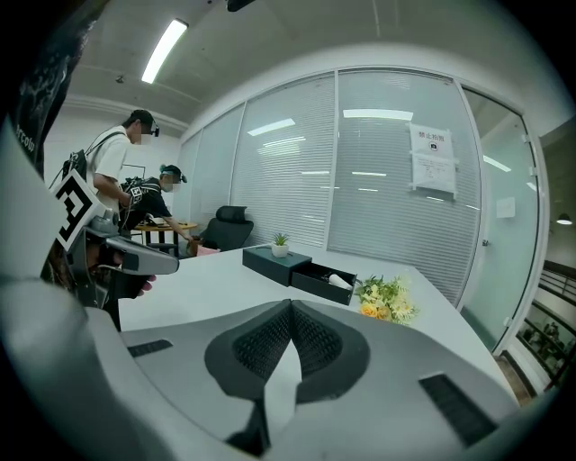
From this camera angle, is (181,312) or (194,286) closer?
(181,312)

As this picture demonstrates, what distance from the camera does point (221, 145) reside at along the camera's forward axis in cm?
151.2

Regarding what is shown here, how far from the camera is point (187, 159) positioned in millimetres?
2051

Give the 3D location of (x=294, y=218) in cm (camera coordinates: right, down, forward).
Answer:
(3.3, -11.9, 109.5)

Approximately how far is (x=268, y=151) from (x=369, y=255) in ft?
4.07

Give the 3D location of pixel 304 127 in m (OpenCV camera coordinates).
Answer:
(0.121, -0.914, 1.001)

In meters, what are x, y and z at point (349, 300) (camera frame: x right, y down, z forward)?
(0.161, 0.183, 0.332)

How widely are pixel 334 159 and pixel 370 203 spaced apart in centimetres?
41.0

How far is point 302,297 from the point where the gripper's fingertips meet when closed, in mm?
292

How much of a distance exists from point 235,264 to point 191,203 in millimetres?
2071

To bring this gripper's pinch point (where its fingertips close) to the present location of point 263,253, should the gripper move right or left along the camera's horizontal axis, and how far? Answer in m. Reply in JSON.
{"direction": "left", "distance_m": 0.099}

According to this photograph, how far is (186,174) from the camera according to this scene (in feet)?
6.70

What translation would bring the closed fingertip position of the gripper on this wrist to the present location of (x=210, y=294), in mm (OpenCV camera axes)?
(-207, 112, 208)

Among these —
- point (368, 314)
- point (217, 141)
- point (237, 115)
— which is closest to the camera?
point (368, 314)

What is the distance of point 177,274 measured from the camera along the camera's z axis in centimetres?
37.5

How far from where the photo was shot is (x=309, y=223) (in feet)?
3.42

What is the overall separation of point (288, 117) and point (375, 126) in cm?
78.1

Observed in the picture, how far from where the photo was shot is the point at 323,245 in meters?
0.98

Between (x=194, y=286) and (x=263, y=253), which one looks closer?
(x=194, y=286)

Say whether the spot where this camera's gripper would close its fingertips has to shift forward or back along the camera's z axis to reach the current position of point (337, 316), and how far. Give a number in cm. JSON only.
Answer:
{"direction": "back", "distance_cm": 3.2}

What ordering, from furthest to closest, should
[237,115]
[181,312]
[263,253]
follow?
1. [237,115]
2. [263,253]
3. [181,312]

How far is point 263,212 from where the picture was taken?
4.073ft

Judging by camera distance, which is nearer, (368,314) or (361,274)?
(368,314)

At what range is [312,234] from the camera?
1.03m

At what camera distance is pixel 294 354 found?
18.5 centimetres

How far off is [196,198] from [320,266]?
2167 millimetres

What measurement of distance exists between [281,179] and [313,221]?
0.47 metres
